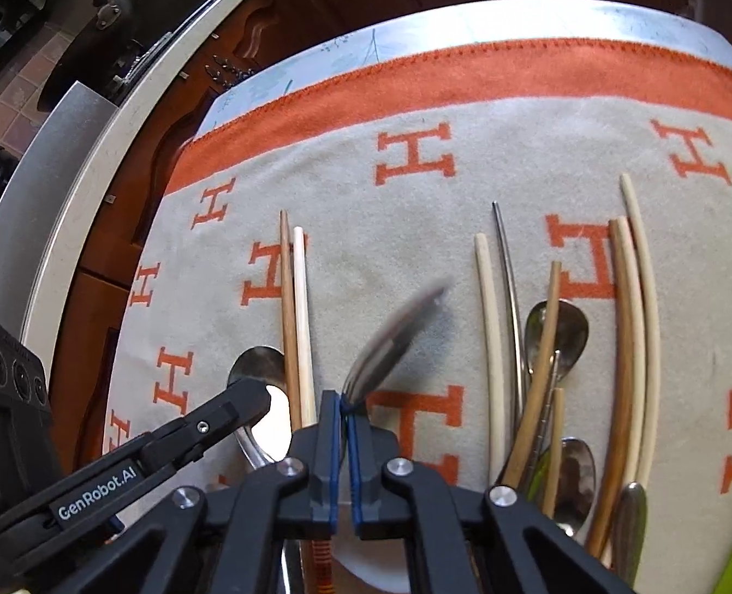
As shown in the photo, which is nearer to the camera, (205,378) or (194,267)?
(205,378)

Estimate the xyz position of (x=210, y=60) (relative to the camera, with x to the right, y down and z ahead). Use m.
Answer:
(-0.253, -0.411, 0.418)

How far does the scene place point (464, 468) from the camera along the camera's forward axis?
115 mm

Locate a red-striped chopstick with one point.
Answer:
(324, 587)

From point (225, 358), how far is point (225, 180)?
0.16 metres

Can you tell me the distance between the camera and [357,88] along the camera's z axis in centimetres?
22.4

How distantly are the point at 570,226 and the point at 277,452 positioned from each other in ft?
0.56

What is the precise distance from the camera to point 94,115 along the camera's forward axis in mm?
290

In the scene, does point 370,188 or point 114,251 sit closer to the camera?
point 370,188

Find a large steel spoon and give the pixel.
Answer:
(395, 342)

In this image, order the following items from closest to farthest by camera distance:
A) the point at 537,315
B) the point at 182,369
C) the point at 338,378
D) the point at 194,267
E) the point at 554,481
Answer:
the point at 554,481 → the point at 537,315 → the point at 338,378 → the point at 182,369 → the point at 194,267

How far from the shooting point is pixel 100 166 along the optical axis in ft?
0.89

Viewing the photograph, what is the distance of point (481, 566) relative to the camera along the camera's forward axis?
5.5 centimetres

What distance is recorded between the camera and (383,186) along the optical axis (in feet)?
0.59

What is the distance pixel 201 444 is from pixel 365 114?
0.729ft

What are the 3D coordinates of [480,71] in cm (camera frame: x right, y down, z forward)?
(8.0, -15.3, 17.9)

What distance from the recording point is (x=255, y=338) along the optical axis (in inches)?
7.21

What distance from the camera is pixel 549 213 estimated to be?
5.27 inches

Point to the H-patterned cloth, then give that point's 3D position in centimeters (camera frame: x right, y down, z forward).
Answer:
[417,211], at (2.6, -4.3, 16.4)

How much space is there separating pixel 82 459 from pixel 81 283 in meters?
0.21
